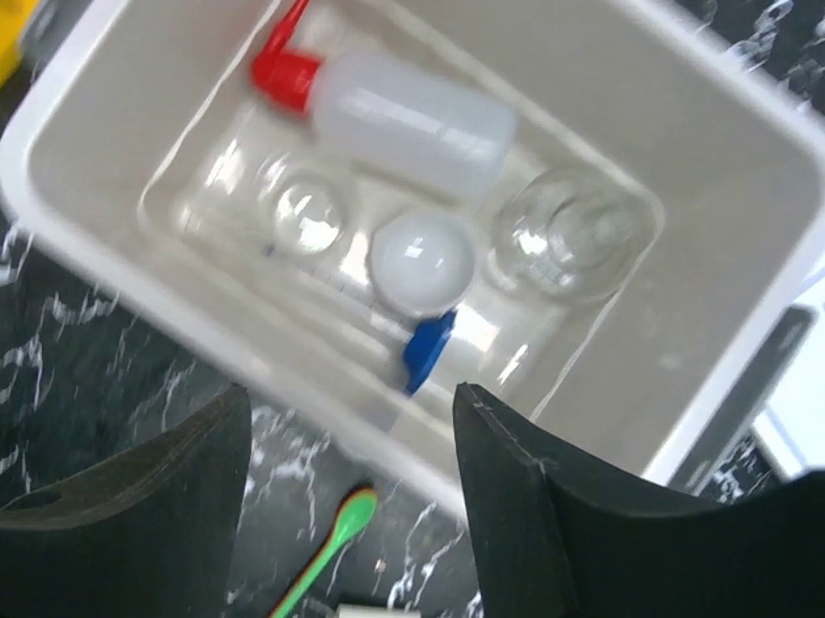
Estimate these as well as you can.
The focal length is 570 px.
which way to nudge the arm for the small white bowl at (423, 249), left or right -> The small white bowl? right.
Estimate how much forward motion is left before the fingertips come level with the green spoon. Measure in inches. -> Close to 2.3 inches.
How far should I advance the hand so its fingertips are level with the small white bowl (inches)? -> Roughly 7.3 inches ahead of the tips.
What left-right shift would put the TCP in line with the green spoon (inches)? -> It's 0.3 inches right.
